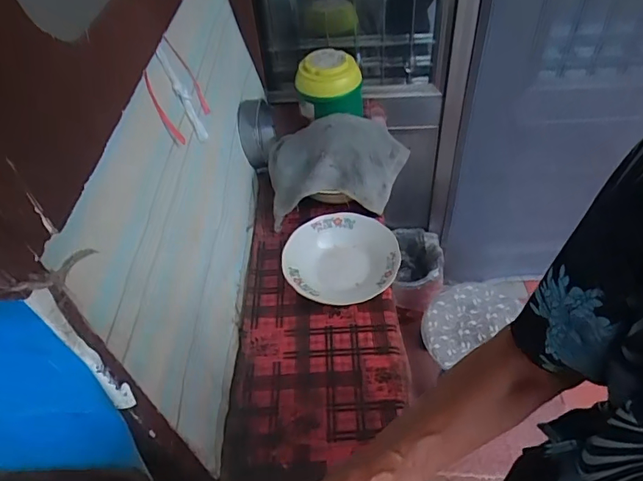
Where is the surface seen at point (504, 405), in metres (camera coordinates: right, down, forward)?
(0.157, 0.142, 0.403)

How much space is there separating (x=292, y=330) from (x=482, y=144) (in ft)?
2.617

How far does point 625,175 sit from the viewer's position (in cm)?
27.8

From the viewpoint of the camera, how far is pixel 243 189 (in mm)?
888

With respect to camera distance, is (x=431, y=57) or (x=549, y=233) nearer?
(x=431, y=57)

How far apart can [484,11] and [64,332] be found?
3.336ft

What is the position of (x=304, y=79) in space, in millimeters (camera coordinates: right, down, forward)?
(-35, -338, 982)

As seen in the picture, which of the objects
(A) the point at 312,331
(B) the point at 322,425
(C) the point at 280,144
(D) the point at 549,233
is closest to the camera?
(B) the point at 322,425

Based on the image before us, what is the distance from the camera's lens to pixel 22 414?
1.218 ft

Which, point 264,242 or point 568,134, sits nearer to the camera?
point 264,242

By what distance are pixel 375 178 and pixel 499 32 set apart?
19.33 inches

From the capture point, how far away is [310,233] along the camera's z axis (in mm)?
833

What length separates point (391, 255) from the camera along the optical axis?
0.781 meters

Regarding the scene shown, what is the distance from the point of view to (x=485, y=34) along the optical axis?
1025 mm

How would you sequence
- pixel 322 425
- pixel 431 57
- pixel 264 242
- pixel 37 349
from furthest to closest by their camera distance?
pixel 431 57
pixel 264 242
pixel 322 425
pixel 37 349

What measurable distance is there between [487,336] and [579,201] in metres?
0.526

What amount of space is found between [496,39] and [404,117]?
28.1 centimetres

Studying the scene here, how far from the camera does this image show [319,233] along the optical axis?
838mm

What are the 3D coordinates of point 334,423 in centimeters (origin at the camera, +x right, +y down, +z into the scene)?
(1.7, 24.7, 64.0)

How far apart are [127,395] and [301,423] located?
0.334 m

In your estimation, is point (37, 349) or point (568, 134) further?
point (568, 134)

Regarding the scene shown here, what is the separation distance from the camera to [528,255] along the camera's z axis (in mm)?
1485

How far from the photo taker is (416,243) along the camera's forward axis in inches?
59.54
